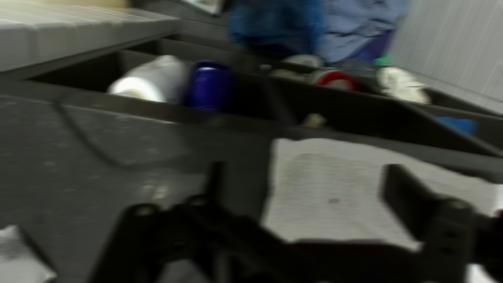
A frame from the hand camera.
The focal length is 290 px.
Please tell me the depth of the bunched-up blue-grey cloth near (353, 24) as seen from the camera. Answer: 98.2 centimetres.
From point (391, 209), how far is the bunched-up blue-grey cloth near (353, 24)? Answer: 97.9 centimetres.
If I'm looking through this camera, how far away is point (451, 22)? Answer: 77.3 centimetres.
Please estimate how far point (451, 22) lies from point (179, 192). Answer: 87.6 centimetres.
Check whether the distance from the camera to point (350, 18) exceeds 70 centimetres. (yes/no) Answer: Yes.
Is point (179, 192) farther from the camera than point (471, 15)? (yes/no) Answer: No.
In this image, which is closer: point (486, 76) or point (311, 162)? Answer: Point (311, 162).
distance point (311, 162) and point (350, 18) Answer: 90.2 centimetres.
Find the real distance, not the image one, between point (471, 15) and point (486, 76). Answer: 17.3 centimetres.
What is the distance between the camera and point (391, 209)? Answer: 15.0 centimetres.
